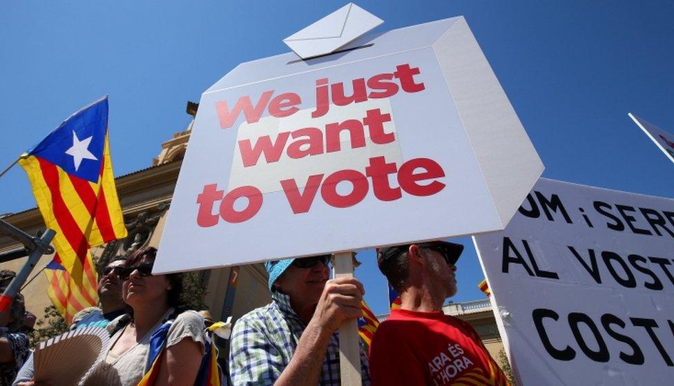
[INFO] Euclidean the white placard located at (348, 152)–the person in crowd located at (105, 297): 146.7 cm
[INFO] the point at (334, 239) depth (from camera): 85.0 cm
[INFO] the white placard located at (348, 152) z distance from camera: 95.9 cm
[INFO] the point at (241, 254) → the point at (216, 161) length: 27.0 cm
